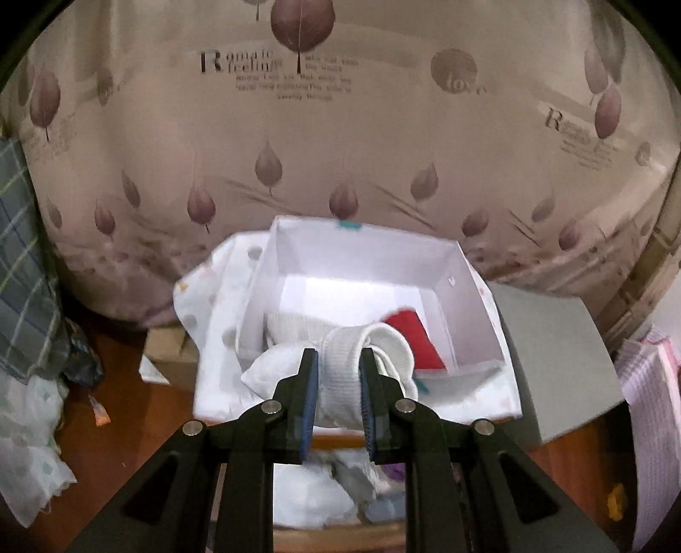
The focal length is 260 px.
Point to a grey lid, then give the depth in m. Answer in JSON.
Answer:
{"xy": [558, 357], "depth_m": 0.435}

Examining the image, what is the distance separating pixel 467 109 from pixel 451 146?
0.077 m

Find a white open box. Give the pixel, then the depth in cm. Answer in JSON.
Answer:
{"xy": [468, 298], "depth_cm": 34.6}

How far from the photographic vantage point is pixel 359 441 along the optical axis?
0.923ft

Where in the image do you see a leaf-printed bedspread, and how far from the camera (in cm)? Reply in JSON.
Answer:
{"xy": [341, 128], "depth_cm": 36.8}

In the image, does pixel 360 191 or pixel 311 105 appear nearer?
pixel 311 105

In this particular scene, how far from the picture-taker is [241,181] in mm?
441

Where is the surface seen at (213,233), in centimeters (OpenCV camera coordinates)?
(-27.1, -11.9, 50.9)

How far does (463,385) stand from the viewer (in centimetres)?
27.7

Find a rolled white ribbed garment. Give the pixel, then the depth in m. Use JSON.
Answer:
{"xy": [343, 379], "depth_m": 0.112}

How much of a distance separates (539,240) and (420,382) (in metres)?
0.526

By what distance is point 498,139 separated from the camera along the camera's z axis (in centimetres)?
35.0

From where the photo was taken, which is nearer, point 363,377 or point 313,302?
point 363,377

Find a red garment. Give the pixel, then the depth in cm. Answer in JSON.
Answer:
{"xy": [415, 336], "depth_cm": 33.8}

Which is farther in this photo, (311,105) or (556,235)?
(556,235)

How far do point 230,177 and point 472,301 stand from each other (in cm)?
46.2

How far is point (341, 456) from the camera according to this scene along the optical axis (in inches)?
16.17

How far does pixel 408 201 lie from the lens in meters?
0.492

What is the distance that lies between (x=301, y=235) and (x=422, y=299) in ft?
0.773

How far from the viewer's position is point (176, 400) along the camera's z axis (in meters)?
0.669

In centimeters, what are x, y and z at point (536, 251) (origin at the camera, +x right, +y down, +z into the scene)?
(50.7, -9.7, 52.7)

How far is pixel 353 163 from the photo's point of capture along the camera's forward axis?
0.426 m
